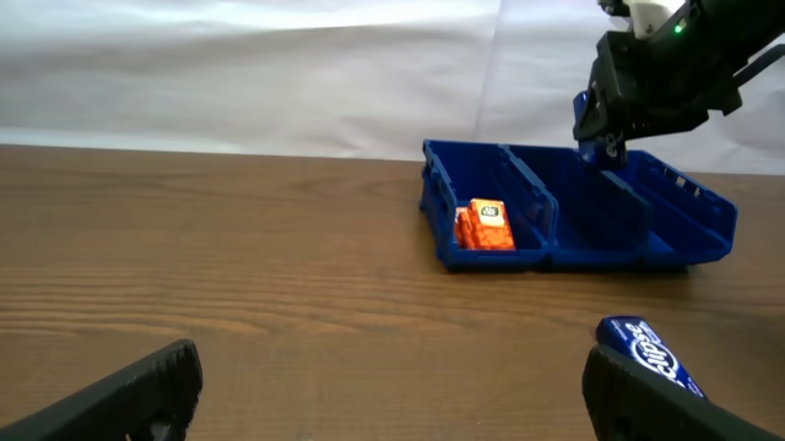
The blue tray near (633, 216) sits 0.39 m from the gripper's fingertips.
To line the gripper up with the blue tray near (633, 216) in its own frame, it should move 0.23 m right and 0.10 m down.
